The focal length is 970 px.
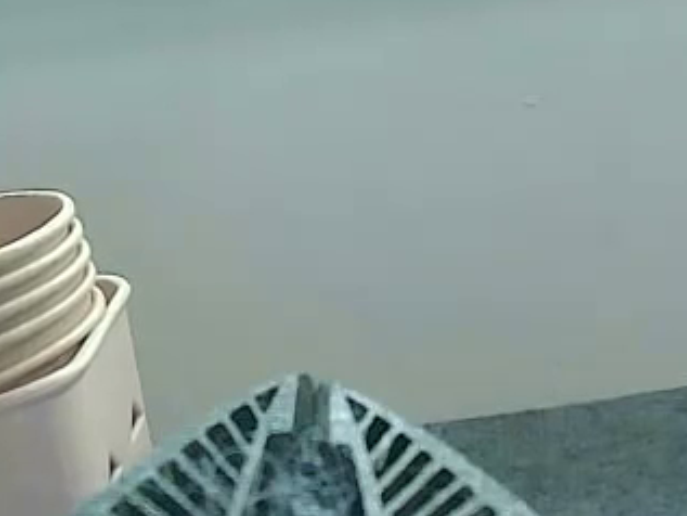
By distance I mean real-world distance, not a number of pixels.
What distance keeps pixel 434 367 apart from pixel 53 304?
306mm

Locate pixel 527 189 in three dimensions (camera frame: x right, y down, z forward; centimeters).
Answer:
(8.8, -3.3, 46.5)

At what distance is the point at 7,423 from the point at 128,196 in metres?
0.276

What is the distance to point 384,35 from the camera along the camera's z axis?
44.1 cm

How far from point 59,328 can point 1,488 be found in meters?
0.034

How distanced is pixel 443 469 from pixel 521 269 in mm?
375

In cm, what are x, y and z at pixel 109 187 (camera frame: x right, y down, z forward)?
(-11.1, -3.3, 46.5)

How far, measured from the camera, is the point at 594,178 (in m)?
0.463

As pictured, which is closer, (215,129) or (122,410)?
(122,410)

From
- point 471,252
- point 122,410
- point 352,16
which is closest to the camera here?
point 122,410

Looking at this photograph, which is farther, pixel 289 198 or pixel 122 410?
pixel 289 198

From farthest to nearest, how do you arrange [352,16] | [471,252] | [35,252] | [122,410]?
[471,252] → [352,16] → [122,410] → [35,252]

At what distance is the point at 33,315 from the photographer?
0.675ft

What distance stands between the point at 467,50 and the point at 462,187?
0.065m

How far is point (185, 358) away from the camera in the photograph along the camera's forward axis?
49.2cm

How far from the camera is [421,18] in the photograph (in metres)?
0.439

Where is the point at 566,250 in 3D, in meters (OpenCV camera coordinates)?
(0.109, -0.004, 0.474)

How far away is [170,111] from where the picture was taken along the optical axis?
0.454 meters

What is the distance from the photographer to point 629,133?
45.6cm

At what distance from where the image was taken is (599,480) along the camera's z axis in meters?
0.427

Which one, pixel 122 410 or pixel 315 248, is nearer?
pixel 122 410

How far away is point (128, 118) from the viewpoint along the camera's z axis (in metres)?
0.455

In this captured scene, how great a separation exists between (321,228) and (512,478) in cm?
14.5
